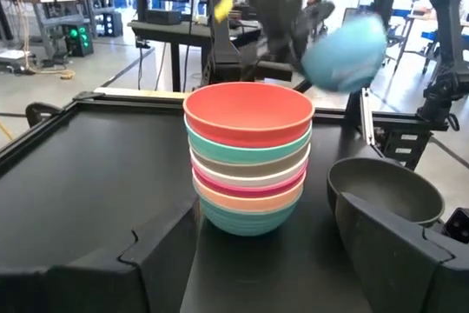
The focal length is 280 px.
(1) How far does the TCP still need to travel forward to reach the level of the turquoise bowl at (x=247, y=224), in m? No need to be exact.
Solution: 0.20
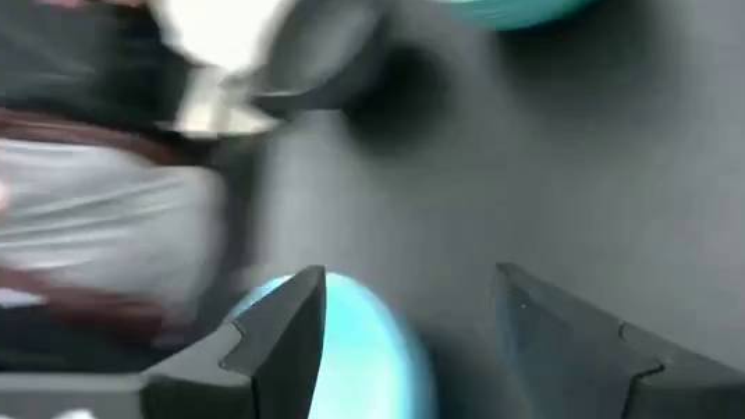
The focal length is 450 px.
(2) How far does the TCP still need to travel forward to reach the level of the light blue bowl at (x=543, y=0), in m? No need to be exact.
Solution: 0.22
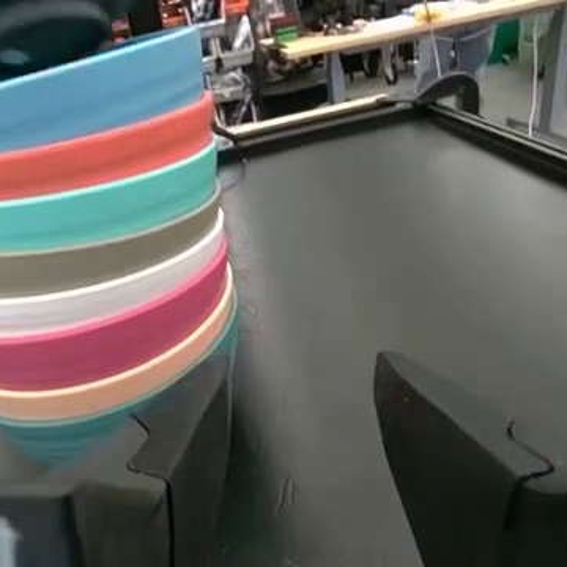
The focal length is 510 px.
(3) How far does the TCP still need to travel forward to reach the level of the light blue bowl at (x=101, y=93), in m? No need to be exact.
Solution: 0.08
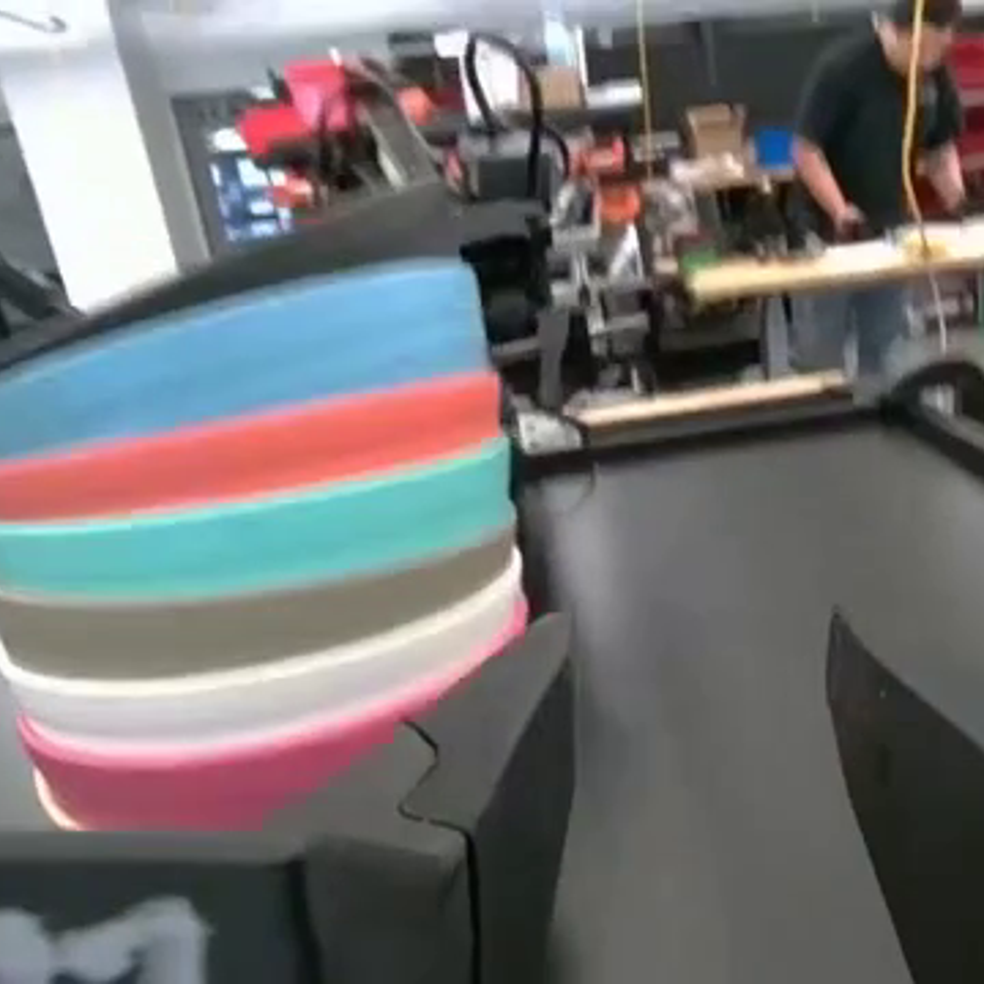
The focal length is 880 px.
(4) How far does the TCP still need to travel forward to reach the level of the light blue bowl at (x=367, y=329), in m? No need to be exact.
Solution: 0.11
